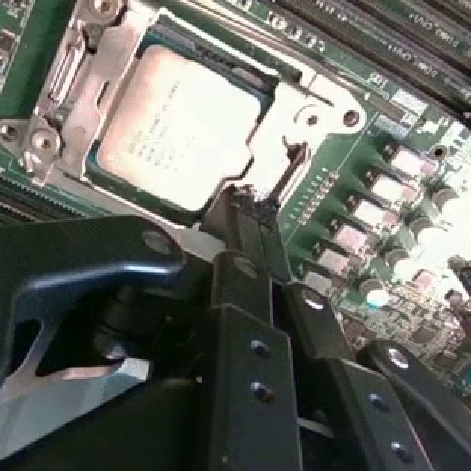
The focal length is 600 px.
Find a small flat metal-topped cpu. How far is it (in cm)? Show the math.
Location: (172, 118)
Endpoints: (120, 103), (247, 164)
Size in pixels = √((247 - 120)² + (164 - 103)²) = 141 px
True size ≈ 4.3 cm
Distance = focal length · true size / size in pixels = 600 · 4.3 / 141 = 18.3 cm
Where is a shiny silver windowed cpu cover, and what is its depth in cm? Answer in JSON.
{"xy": [62, 88], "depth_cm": 17.8}
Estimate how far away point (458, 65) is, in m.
0.177
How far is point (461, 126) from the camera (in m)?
0.188
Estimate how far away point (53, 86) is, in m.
0.178
